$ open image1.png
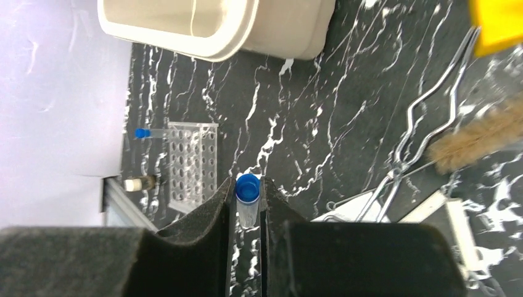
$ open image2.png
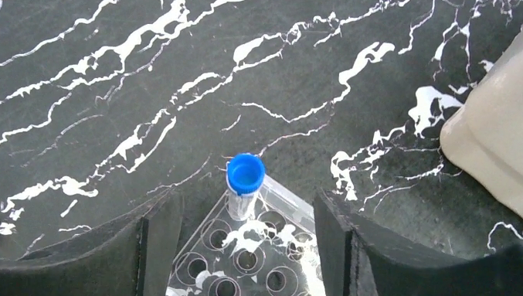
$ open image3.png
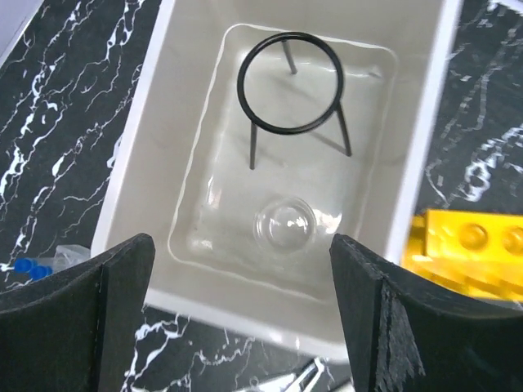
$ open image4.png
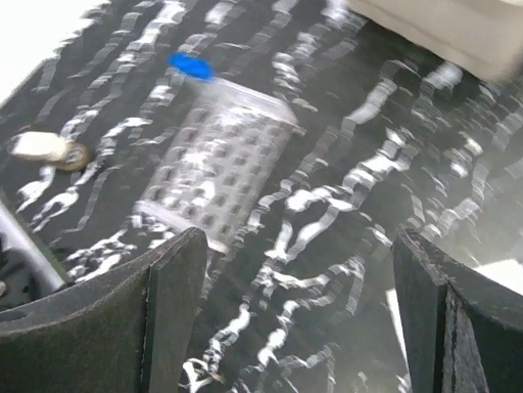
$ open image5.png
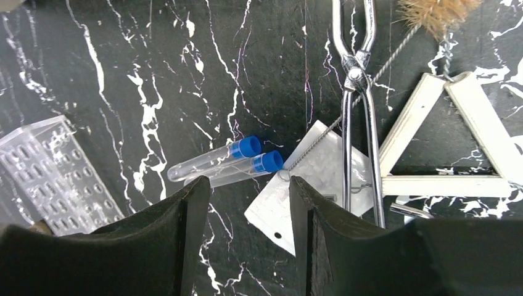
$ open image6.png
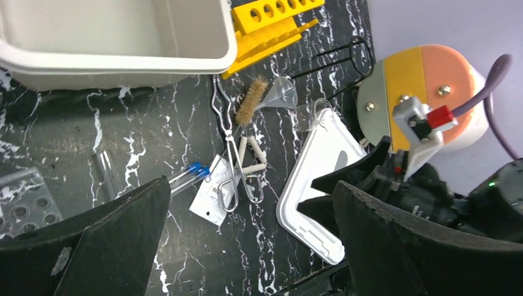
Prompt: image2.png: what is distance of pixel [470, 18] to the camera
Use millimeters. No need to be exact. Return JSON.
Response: {"estimate_mm": 254}

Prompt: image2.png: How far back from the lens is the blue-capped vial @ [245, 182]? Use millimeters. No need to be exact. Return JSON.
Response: {"estimate_mm": 116}

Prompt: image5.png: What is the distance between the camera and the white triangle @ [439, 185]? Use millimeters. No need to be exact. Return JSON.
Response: {"estimate_mm": 134}

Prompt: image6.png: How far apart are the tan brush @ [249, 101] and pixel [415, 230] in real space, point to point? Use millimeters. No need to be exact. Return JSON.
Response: {"estimate_mm": 412}

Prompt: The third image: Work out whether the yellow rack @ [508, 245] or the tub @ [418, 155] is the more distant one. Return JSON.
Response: {"estimate": "yellow rack"}

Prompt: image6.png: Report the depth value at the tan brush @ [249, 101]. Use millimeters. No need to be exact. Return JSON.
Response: {"estimate_mm": 472}

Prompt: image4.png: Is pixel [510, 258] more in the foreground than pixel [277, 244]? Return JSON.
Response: {"estimate": true}

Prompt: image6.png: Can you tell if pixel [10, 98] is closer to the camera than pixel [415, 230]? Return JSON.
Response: {"estimate": false}

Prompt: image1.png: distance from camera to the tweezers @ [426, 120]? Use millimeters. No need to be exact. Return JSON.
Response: {"estimate_mm": 220}

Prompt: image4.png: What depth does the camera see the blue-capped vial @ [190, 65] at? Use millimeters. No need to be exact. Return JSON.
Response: {"estimate_mm": 342}

